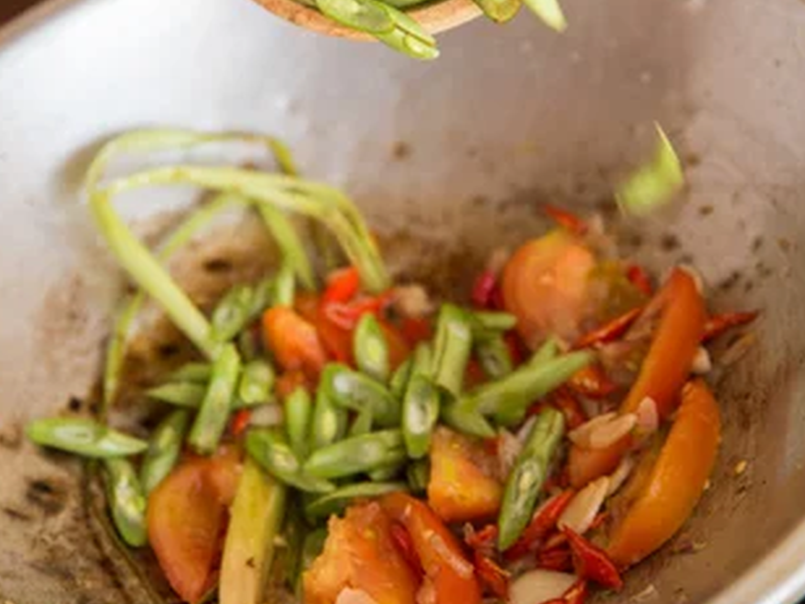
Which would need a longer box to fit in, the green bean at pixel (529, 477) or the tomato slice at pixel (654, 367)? the tomato slice
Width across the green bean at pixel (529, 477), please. approximately 8 mm
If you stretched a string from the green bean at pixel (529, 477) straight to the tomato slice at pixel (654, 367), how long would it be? approximately 47 mm
